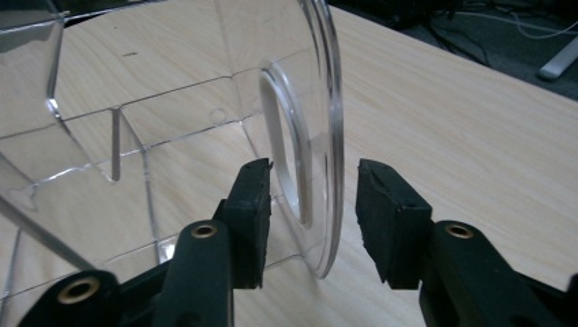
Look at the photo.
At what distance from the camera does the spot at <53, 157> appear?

I'd say 221 mm.

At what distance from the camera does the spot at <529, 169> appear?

I'd say 202 mm.

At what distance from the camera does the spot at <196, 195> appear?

I'd say 196 mm.

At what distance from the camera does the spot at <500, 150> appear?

I'd say 214 mm.

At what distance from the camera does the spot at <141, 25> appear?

I'd say 343 mm.

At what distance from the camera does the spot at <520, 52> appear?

I'd say 1345 mm.

